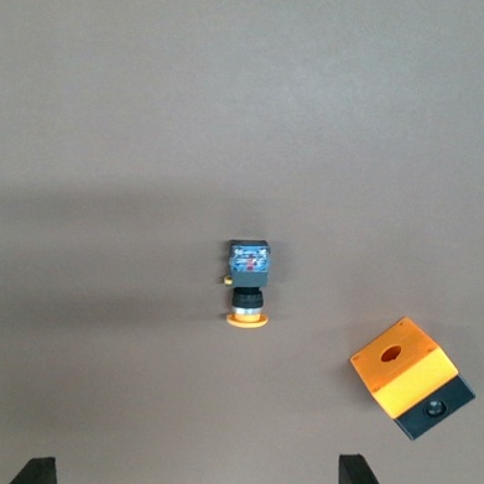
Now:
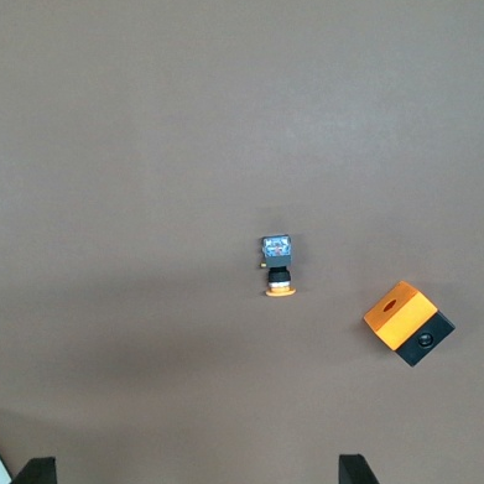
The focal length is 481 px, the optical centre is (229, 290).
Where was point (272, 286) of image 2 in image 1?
[238, 312]
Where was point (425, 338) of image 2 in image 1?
[434, 406]
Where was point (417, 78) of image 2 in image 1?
[476, 42]
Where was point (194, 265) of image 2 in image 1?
[129, 269]
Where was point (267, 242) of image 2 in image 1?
[238, 250]
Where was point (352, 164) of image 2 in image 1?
[367, 153]
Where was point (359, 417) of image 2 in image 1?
[326, 478]
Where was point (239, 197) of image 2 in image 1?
[203, 180]
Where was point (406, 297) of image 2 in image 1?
[417, 350]
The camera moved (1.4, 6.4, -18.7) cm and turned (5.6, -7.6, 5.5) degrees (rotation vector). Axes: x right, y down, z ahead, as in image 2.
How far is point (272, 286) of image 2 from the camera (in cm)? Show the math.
In image 1: (238, 312)
Lens distortion: small
Without the rotation = (238, 312) rotated by (-5.6, 7.6, -5.5) degrees = (307, 356)
Shift in y = 356 - 286 = 70 px
Pixels from centre = 356 - 290 = 66 px
Depth = (focal length * move down - pixels from centre * move ahead) / shift = (481 * 6.4 - 66 * (-18.7)) / 70 = (3078.4 - (-1234.2)) / 70 = 4312.6 / 70 = 61.6 cm
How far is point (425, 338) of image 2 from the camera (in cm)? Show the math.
In image 1: (434, 406)
Lens distortion: small
Without the rotation = (434, 406) rotated by (-5.6, 7.6, -5.5) degrees = (536, 442)
Shift in x = 536 - 425 = 111 px
Pixels from centre = 536 - 229 = 307 px
Depth = (focal length * move right - pixels from centre * move ahead) / shift = (481 * 1.4 - 307 * (-18.7)) / 111 = (673.4 - (-5740.9)) / 111 = 6414.3 / 111 = 57.8 cm
